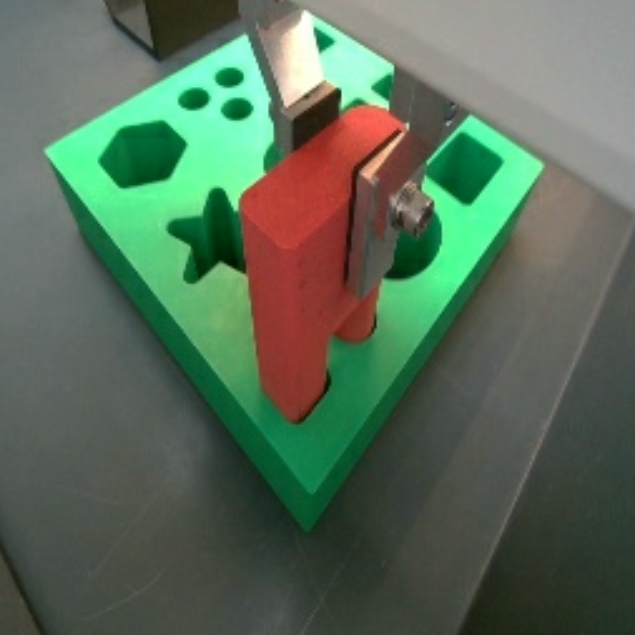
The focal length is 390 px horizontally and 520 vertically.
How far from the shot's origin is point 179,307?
0.197 meters

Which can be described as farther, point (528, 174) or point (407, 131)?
point (528, 174)

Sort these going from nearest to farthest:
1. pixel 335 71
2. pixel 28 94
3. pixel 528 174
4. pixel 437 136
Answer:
pixel 437 136, pixel 528 174, pixel 335 71, pixel 28 94

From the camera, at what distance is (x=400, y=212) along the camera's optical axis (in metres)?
0.115

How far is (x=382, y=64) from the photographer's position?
1.034ft

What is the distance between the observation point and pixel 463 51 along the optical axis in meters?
0.066

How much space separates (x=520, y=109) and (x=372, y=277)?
0.078 meters

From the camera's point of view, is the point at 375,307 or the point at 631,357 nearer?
the point at 375,307

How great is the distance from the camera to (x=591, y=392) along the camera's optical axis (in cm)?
22.9

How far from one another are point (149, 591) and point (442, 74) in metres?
0.203

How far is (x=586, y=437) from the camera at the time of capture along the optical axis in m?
0.205

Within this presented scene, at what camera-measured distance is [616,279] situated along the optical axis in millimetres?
297

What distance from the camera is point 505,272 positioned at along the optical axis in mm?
293

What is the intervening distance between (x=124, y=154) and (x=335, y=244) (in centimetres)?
21.2

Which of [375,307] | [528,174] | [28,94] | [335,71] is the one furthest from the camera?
[28,94]

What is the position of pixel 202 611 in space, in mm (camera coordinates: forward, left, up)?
(183, 55, -104)

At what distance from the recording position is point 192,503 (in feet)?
0.670

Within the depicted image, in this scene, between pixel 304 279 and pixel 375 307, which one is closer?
pixel 304 279

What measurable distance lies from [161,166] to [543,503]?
0.291 metres

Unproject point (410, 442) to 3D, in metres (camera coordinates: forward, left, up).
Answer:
(0.227, -0.054, -0.054)

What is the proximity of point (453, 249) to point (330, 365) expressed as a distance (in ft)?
0.311

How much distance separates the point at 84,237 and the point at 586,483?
0.326m

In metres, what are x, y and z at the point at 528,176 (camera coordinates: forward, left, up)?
(0.264, -0.141, 0.071)
